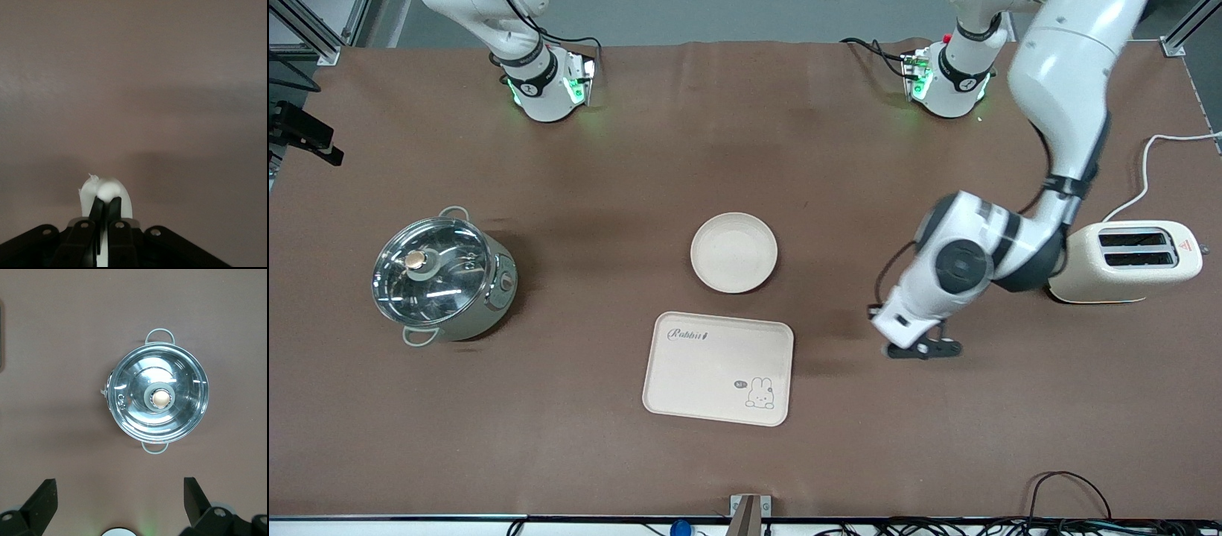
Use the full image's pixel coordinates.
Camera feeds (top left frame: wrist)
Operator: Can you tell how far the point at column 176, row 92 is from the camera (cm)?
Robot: 24.4 cm
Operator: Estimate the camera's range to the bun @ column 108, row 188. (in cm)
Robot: 15.6 cm
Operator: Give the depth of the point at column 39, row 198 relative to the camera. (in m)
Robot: 0.261 m
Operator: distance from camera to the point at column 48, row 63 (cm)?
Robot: 23.2 cm
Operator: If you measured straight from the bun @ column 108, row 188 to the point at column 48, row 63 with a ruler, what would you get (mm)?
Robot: 159 mm
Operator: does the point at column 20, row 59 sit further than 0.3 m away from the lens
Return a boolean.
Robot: False
